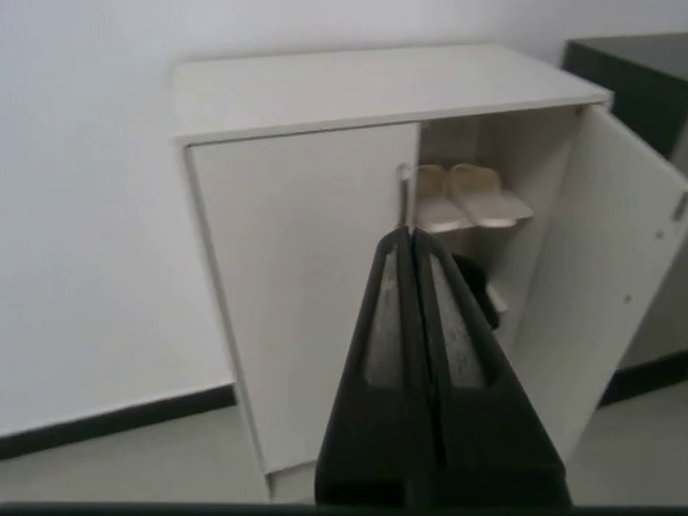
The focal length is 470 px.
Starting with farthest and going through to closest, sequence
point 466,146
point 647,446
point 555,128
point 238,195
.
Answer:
point 647,446
point 466,146
point 555,128
point 238,195

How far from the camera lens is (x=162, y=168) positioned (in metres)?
0.713

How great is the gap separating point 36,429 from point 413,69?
37.43 inches

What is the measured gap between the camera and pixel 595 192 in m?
0.593

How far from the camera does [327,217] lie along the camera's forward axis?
544mm

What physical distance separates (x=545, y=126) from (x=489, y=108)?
0.177m

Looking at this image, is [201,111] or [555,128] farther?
[555,128]

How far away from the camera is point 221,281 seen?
551mm

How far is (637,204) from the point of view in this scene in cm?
53.7

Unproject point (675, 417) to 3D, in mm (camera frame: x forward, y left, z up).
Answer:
(1036, -779, -376)

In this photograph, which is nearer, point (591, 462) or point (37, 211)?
point (37, 211)

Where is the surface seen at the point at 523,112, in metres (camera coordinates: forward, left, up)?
(0.687, -0.270, 0.219)

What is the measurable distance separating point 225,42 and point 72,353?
60.5 cm

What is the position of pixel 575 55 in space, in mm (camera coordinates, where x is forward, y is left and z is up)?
(760, -388, 340)

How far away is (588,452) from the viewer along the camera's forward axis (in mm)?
962

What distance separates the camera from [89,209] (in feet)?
2.356

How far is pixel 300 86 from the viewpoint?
1.837 feet

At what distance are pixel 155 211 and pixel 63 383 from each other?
40.7 cm

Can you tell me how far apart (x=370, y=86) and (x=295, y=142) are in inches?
5.61

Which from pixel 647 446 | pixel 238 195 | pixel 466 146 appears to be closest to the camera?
pixel 238 195

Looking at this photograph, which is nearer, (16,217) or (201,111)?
(201,111)

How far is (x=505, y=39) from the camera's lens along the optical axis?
2.443 feet

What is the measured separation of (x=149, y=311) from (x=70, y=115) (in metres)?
0.355
